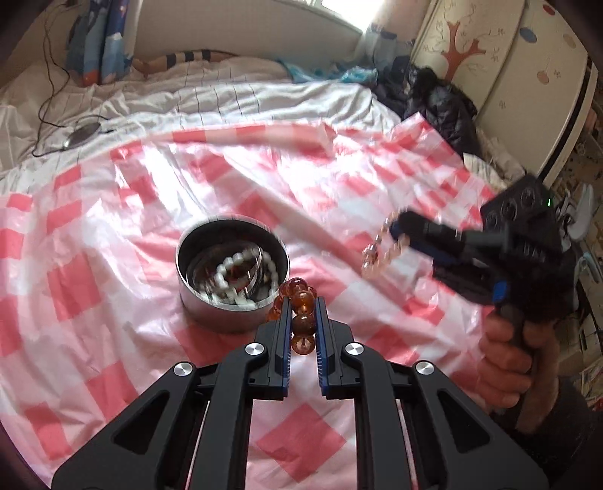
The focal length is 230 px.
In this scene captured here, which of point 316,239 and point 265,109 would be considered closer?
point 316,239

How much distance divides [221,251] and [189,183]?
0.137 m

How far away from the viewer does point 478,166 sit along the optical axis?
63.2cm

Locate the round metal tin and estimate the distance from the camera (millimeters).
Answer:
(234, 315), 159 millimeters

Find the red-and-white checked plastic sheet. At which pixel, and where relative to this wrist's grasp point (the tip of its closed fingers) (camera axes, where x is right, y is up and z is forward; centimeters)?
(113, 287), offset (-16.2, -0.1, 2.2)

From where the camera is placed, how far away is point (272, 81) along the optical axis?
2.310ft

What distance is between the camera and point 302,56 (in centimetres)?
88.6

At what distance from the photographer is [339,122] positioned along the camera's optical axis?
2.119ft

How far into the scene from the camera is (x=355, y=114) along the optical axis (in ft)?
2.392

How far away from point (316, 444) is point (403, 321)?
0.156m

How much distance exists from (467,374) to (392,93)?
1.162 m

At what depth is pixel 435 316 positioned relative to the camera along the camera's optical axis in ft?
0.793

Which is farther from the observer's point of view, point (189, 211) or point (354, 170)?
point (354, 170)

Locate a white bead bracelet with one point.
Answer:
(241, 275)

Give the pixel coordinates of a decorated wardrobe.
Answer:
[501,64]

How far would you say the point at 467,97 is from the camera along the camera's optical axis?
0.823 meters

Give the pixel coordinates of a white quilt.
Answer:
(226,102)

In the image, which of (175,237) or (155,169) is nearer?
(175,237)

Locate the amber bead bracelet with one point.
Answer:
(302, 319)

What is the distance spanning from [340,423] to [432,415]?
15.1cm

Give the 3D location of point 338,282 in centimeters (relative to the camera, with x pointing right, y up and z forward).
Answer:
(4.1, -3.9, 24.1)

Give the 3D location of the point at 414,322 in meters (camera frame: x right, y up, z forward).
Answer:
(0.130, -0.087, 0.231)

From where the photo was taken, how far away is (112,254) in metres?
0.168
